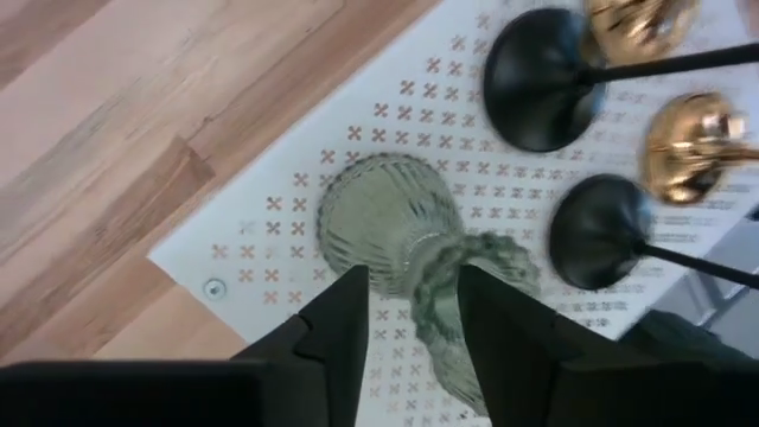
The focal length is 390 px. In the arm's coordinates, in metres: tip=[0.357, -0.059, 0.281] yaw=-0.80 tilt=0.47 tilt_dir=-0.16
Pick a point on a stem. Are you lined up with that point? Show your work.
Stem: at (737, 55)
Going straight down, the gripper lands at: (344, 248)
Error right in the picture ≈ 0.100 m
Error up in the picture ≈ 0.069 m
Picture right, in the arm's axes = (cos(yaw), sin(yaw)) = (cos(-0.80), sin(-0.80)) = (0.697, -0.717)
Picture up, in the arm's axes = (-sin(yaw), cos(yaw)) = (0.717, 0.697)
Move = error right × picture right + error up × picture up = 0.100 × (0.697, -0.717) + 0.069 × (0.717, 0.697) = (0.119, -0.024) m
New position = tip + move = (0.357, -0.059) + (0.119, -0.024) = (0.476, -0.083) m
Length of the move = √(0.119² + (-0.024)²) = 0.121 m
Lined up (within 0.02 m)? 0.121 ≥ 0.02, so no
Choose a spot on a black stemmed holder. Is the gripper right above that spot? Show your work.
Black stemmed holder: at (547, 75)
Going straight down, the gripper lands at: (344, 248)
Error right in the picture ≈ 0.097 m
Error up in the picture ≈ 0.083 m
Picture right, in the arm's axes = (cos(yaw), sin(yaw)) = (cos(-0.80), sin(-0.80)) = (0.697, -0.717)
Picture up, in the arm's axes = (-sin(yaw), cos(yaw)) = (0.717, 0.697)
Move = error right × picture right + error up × picture up = 0.097 × (0.697, -0.717) + 0.083 × (0.717, 0.697) = (0.127, -0.012) m
New position = tip + move = (0.357, -0.059) + (0.127, -0.012) = (0.484, -0.071) m
Length of the move = √(0.127² + (-0.012)²) = 0.128 m
Lined up (within 0.02 m)? 0.128 ≥ 0.02, so no
